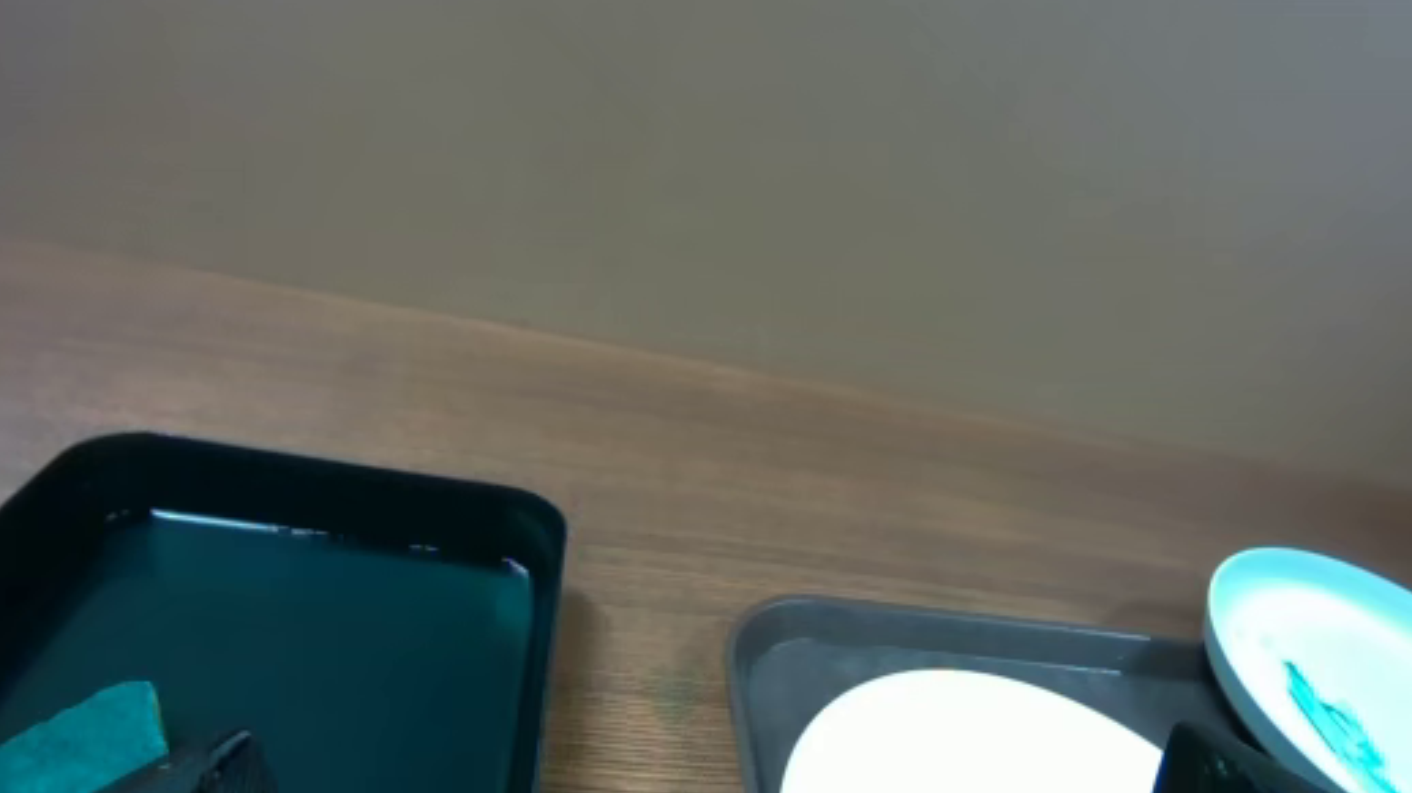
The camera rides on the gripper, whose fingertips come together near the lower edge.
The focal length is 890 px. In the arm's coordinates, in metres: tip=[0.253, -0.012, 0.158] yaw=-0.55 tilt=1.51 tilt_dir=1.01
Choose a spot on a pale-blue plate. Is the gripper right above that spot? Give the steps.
Pale-blue plate: pixel (1383, 731)
Going straight down, the gripper lands: below the picture
Error right in the picture ≈ 0.350 m
Error up in the picture ≈ 0.225 m
Picture right, in the arm's axes = (cos(yaw), sin(yaw)) = (cos(-0.55), sin(-0.55)) = (0.853, -0.523)
Picture up, in the arm's axes = (-sin(yaw), cos(yaw)) = (0.523, 0.853)
Move = error right × picture right + error up × picture up = 0.350 × (0.853, -0.523) + 0.225 × (0.523, 0.853) = (0.416, 0.009) m
Goal = tip + move = (0.253, -0.012) + (0.416, 0.009) = (0.669, -0.003) m
Distance to move = √(0.416² + 0.009²) = 0.416 m
Lined up (within 0.02 m)? 0.416 ≥ 0.02, so no
